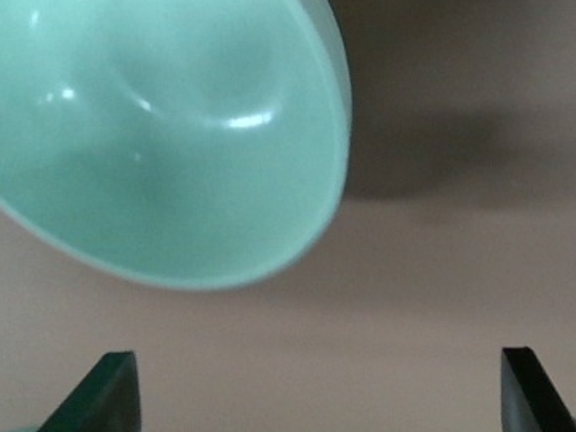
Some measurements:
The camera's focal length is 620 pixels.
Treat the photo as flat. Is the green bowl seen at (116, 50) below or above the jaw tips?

In the photo, the green bowl seen at (116, 50) is above the jaw tips.

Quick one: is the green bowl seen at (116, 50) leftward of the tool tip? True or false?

true

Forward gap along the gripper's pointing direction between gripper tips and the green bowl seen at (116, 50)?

I'd say 64 millimeters.

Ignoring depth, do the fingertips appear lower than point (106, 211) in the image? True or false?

True.

